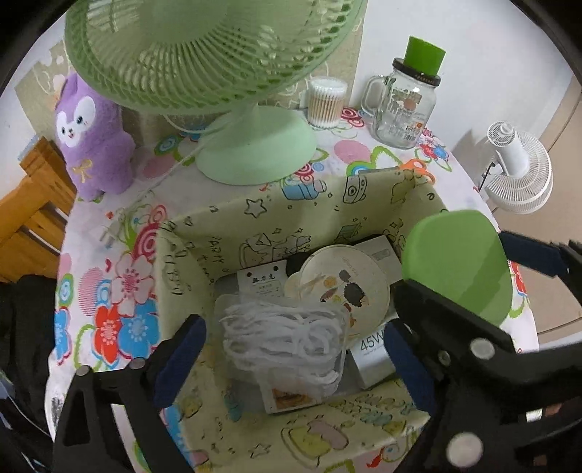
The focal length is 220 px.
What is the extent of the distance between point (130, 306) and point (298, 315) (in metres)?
0.189

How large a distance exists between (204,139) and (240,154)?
0.075 meters

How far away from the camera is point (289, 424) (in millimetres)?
116

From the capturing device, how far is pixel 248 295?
17.4 centimetres

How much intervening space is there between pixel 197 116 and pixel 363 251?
341 millimetres

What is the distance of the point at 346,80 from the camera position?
307 mm

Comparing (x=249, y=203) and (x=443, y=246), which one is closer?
(x=443, y=246)

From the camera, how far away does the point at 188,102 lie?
130mm

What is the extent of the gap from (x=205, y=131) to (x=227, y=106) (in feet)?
0.451

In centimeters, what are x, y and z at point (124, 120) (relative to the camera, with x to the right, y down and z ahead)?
(-28.1, -22.2, 24.0)

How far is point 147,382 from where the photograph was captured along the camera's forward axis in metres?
0.059

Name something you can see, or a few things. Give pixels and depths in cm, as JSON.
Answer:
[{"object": "white card", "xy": [260, 284], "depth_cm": 17.8}, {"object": "fabric basket", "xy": [291, 207], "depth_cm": 13.7}, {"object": "round printed case", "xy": [346, 287], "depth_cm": 16.2}]

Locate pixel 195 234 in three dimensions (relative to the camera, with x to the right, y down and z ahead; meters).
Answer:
(-0.062, -0.012, 0.133)

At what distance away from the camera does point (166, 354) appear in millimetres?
74

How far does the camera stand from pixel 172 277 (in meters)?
0.115

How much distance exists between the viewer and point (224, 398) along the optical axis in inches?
4.88

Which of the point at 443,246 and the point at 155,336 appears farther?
the point at 155,336

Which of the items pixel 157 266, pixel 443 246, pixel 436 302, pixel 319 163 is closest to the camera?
pixel 436 302
